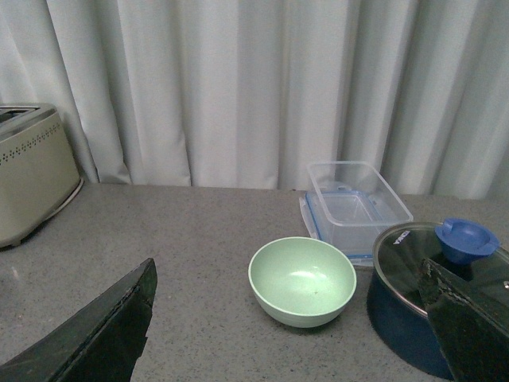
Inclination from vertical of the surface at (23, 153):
1 degree
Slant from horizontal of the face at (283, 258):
63 degrees
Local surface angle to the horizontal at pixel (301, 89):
89 degrees
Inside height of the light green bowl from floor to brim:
2.0 inches
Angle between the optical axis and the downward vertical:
60 degrees
